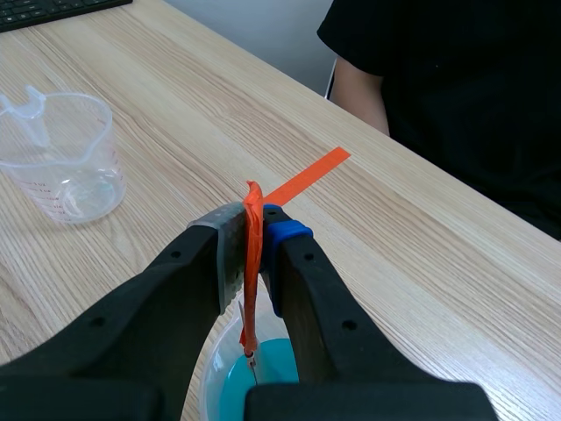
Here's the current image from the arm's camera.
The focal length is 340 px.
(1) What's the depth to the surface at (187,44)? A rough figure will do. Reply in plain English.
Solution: About 53 cm.
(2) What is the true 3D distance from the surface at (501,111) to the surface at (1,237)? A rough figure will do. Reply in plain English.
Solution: They're about 61 cm apart.
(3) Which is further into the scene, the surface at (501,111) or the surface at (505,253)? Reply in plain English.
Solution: Probably the surface at (501,111).
